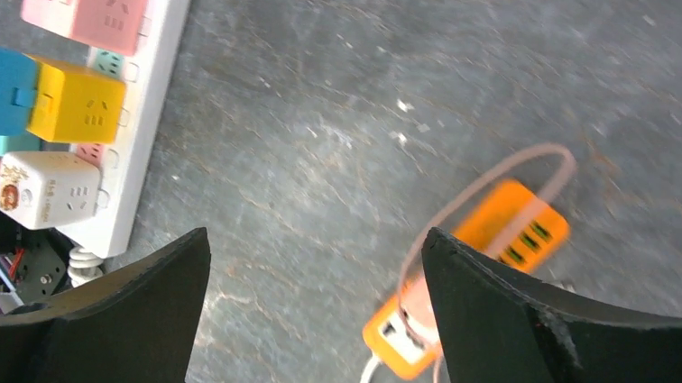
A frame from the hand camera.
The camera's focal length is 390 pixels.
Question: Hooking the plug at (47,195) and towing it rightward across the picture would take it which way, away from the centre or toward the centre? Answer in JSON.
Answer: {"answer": "toward the centre"}

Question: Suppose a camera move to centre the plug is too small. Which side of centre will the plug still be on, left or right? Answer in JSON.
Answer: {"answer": "left"}

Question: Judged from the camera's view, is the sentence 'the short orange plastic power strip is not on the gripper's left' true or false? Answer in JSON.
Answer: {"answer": "true"}

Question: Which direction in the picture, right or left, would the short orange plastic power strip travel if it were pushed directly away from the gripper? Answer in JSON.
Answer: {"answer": "right"}

